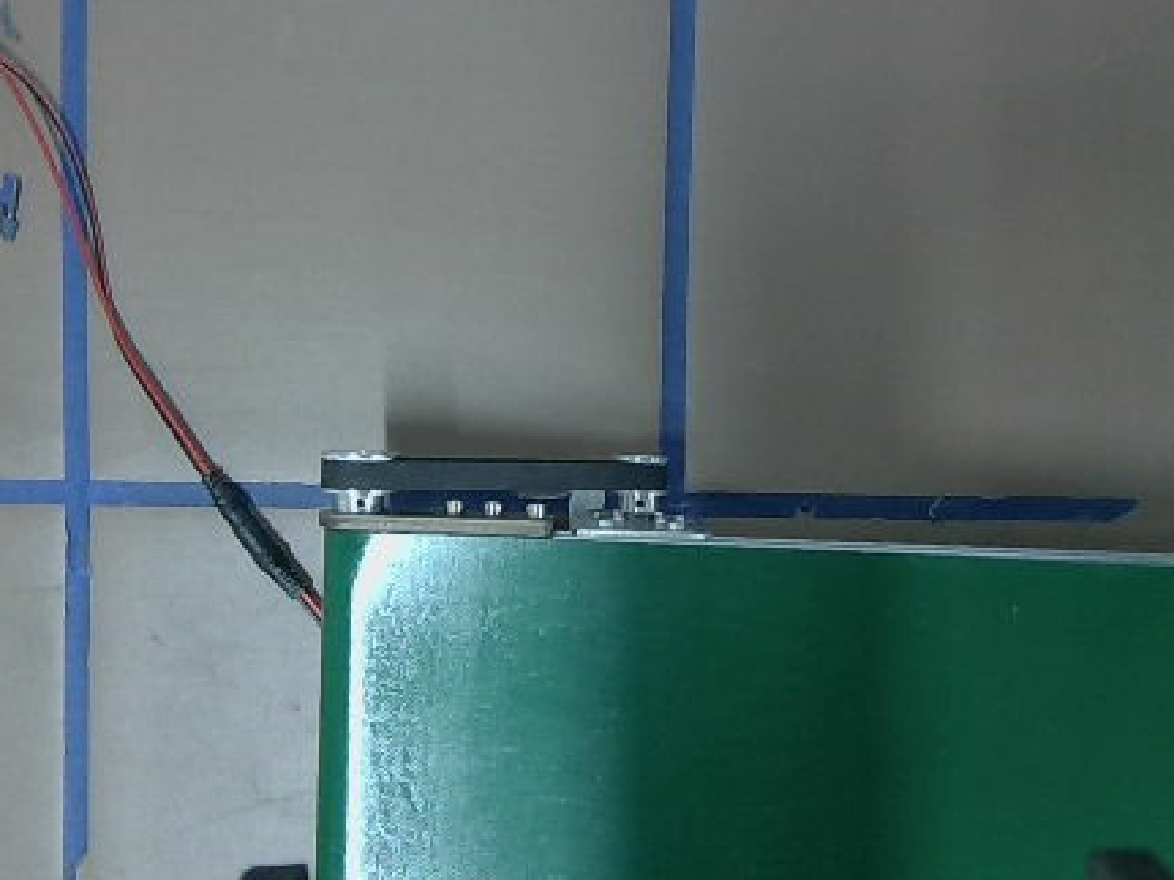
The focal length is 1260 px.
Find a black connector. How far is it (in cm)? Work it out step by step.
Pixel: (246, 521)
Edge pixels: (209, 474), (306, 596)
Span in pixels = √((306 − 209)² + (596 − 474)²) = 156 px
True span ≈ 6.2 cm
Distance from the camera = focal length × true span / span in pixels = 1260 × 6.2 / 156 = 50.1 cm
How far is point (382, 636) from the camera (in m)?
0.435
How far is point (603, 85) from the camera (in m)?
0.500
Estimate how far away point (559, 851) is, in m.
0.438
